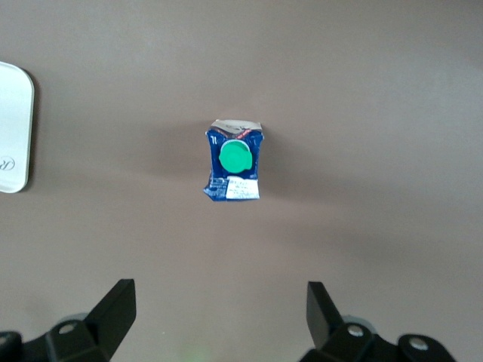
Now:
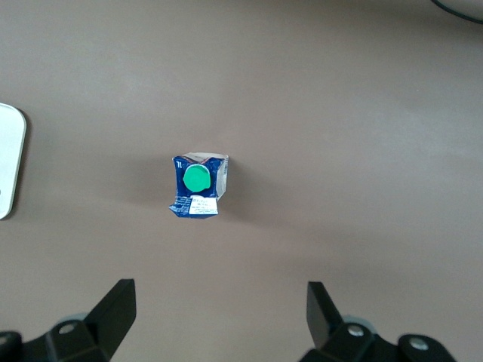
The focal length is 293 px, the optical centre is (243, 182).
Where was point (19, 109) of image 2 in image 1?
[24, 70]
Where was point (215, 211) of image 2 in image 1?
[256, 195]
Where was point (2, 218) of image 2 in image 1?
[19, 190]
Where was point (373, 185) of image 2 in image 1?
[424, 157]
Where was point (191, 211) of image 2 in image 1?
[228, 195]
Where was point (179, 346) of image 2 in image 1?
[207, 319]
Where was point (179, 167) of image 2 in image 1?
[214, 143]
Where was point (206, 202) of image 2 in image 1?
[246, 184]
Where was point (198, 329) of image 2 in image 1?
[225, 304]
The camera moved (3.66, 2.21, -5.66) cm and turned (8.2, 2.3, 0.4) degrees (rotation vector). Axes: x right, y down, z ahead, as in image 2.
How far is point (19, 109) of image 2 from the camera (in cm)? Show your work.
Match in image 1: (24, 70)
Lens distortion: small
With the camera's turn undone = (24, 70) rotated by (-8.2, -2.3, -0.4) degrees = (15, 115)
Parallax in y = 115 - 109 = 6 px, too small to triangulate
Depth by eye ~ 53.4 cm
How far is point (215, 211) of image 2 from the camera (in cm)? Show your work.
Match in image 1: (256, 195)
Lens distortion: small
With the camera's turn undone = (256, 195) rotated by (-8.2, -2.3, -0.4) degrees = (245, 237)
Parallax in x = 245 - 215 = 30 px
Pixels from centre = 245 - 243 = 2 px
Depth = (focal length * move right - pixels from centre * move ahead) / parallax = (293 * 3.66 - 2 * (-5.66)) / 30 = (1072.38 - (-11.32)) / 30 = 1083.7 / 30 = 36.1 cm
